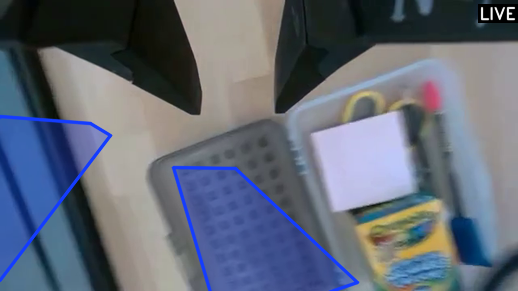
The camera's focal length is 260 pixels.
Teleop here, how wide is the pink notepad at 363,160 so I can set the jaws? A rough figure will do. 84 mm
